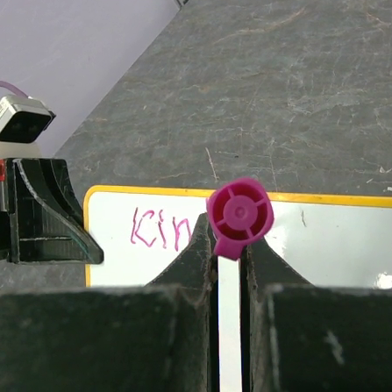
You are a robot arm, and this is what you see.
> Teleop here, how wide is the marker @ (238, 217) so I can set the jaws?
1.6 cm.
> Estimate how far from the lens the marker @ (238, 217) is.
8.8 cm.
